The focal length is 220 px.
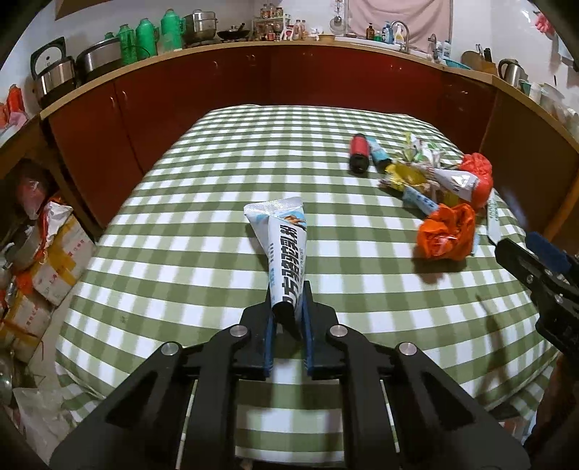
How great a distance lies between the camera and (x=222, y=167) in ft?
0.772

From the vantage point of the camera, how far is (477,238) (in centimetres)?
15.1

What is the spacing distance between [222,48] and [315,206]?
60.26 inches

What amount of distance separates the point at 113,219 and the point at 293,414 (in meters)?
0.240

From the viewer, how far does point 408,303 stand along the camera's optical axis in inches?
4.89

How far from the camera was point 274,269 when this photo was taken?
99 millimetres

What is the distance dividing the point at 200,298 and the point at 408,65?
6.225ft

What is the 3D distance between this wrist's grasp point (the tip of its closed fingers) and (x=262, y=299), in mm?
18

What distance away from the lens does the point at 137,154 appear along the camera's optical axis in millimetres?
890

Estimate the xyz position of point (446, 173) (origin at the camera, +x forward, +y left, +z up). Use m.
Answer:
(0.165, -0.145, 0.056)

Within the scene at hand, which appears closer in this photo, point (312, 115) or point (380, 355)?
point (380, 355)

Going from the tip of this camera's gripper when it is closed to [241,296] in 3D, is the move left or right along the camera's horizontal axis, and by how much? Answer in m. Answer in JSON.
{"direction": "left", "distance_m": 0.030}

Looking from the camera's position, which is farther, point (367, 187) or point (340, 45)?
point (340, 45)

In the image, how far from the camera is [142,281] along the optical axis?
0.137 m

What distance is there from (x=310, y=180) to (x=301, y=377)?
17.1 centimetres

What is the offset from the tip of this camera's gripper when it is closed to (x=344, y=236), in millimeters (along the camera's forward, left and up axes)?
(34, -41, 33)

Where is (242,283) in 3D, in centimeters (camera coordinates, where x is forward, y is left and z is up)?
(13.8, 3.1, -3.2)

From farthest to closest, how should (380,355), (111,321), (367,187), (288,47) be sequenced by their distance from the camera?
(288,47)
(367,187)
(111,321)
(380,355)

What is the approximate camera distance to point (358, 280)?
5.44 inches

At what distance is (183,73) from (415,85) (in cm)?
161.3

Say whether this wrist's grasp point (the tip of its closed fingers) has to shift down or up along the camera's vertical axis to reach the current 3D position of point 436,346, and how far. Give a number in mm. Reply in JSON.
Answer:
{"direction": "down", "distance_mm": 34}

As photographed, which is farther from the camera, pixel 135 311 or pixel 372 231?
pixel 372 231

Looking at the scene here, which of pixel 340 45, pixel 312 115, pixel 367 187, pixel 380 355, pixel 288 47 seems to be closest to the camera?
pixel 380 355

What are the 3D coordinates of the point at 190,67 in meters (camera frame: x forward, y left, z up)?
(0.921, 0.573, 0.956)

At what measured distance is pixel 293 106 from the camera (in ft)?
1.310

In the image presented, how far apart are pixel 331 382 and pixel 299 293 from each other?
2.11 inches

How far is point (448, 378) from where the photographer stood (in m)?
0.047
